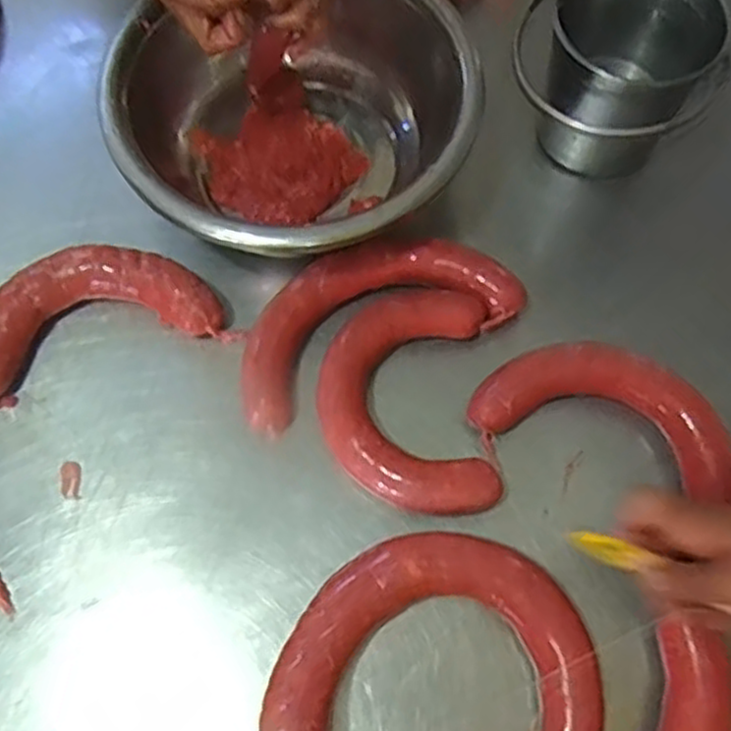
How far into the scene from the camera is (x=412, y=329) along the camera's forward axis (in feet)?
1.884

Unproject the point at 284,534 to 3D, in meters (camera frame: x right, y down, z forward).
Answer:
(-0.061, 0.127, 0.564)

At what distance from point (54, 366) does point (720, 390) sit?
569 millimetres

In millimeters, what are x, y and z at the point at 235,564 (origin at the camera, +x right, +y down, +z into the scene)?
(-96, 147, 559)

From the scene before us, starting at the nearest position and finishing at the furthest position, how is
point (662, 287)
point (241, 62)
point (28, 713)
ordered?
point (28, 713) → point (241, 62) → point (662, 287)

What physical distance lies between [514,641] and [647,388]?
0.210 metres

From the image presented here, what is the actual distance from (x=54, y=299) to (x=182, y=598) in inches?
9.98

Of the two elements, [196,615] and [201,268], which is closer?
[196,615]

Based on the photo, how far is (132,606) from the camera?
1.804 feet

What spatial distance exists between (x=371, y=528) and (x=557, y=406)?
0.170 metres

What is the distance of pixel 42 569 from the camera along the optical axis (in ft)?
1.803

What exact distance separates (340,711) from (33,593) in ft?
0.768

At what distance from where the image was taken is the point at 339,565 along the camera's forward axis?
1.800ft

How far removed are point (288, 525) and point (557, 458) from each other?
8.28 inches

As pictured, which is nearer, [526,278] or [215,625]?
[215,625]

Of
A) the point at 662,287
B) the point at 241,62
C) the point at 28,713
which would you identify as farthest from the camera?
the point at 662,287

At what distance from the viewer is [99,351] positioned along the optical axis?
1.999ft

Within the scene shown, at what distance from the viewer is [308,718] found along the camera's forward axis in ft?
1.525

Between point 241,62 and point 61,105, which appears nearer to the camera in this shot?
point 241,62

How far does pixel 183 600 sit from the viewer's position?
0.554 metres

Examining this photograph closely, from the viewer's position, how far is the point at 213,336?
1.982 feet

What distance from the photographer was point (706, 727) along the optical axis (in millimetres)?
472

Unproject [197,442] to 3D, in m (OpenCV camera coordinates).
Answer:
(-0.129, 0.059, 0.581)
